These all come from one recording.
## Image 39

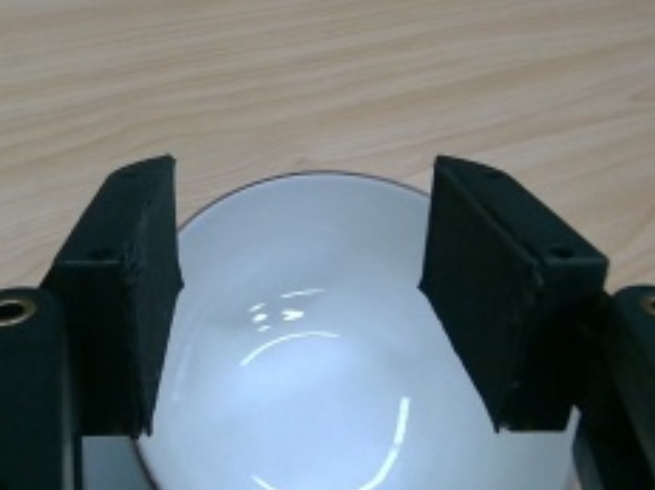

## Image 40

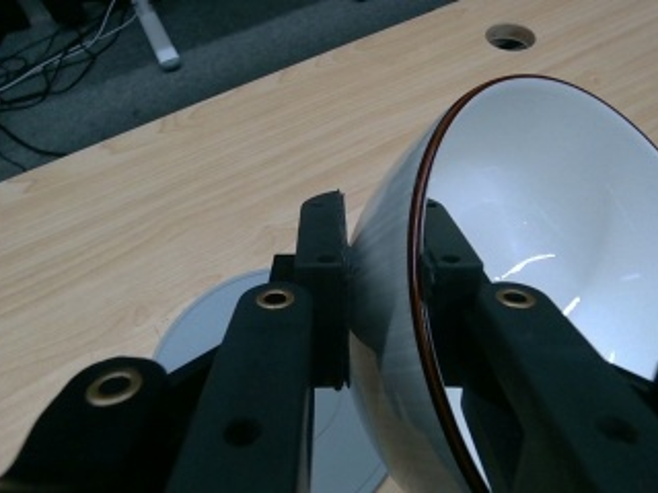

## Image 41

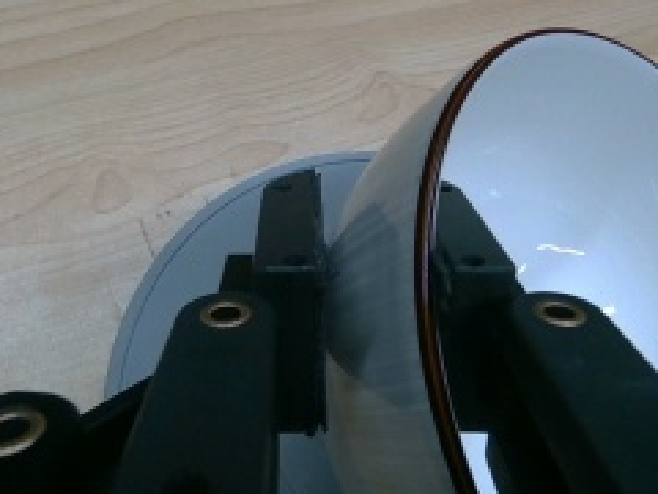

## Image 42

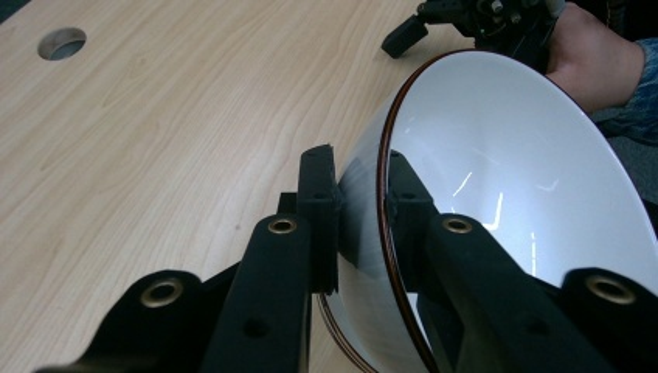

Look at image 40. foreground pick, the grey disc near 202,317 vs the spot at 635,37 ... the grey disc near 202,317
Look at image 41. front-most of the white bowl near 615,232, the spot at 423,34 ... the white bowl near 615,232
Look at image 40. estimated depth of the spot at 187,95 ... 141.1 centimeters
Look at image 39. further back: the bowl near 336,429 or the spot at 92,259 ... the bowl near 336,429
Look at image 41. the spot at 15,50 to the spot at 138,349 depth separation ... 3.7 centimeters
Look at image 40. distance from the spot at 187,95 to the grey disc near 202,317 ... 128.9 centimeters
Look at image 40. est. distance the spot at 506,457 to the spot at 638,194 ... 14.8 centimeters
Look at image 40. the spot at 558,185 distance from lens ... 17.2 centimeters
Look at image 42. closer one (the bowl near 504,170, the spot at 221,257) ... the bowl near 504,170
